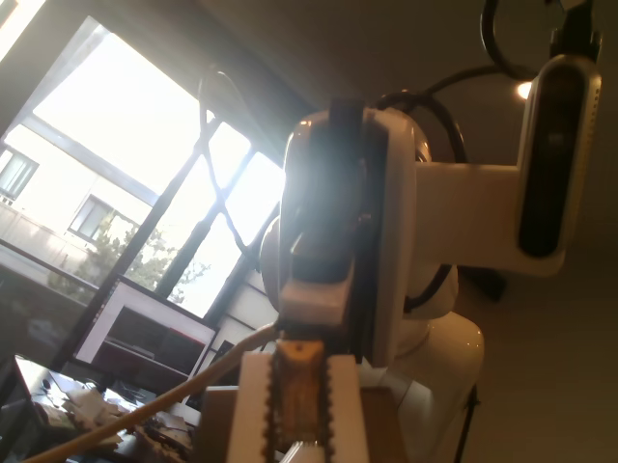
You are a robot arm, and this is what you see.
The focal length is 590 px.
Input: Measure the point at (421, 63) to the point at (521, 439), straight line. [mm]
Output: Best guess: 1803 millimetres.
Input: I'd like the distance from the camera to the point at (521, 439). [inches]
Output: 110.3 inches, roughly.
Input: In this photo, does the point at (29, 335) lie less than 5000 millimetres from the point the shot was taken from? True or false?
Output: true
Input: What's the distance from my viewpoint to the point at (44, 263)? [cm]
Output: Roughly 319.2 centimetres from the viewpoint.
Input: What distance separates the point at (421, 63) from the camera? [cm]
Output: About 225.0 centimetres.
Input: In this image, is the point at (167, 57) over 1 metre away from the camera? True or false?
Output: true
